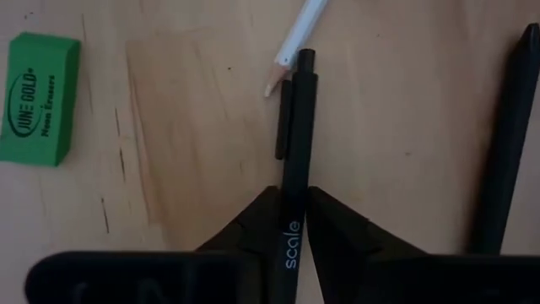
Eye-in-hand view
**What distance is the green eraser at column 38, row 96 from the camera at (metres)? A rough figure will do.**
0.10 metres

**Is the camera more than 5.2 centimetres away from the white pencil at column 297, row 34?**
yes

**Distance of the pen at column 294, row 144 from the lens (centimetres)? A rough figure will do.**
10 centimetres

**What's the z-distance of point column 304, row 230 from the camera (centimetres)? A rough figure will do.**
11 centimetres

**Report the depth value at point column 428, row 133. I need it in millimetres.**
113 millimetres

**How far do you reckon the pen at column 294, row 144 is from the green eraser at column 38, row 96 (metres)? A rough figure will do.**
0.09 metres

